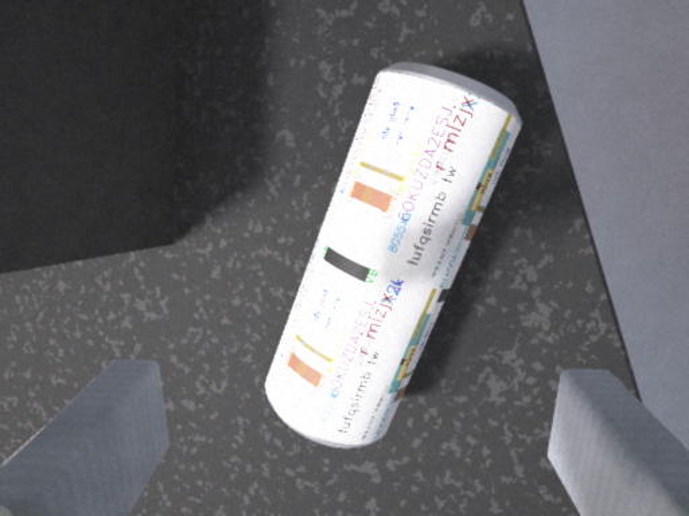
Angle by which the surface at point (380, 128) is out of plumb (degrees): 54
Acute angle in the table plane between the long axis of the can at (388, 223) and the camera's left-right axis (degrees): 69
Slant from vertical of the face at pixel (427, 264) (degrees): 54
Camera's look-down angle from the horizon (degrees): 75
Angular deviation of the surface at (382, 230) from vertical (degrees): 86
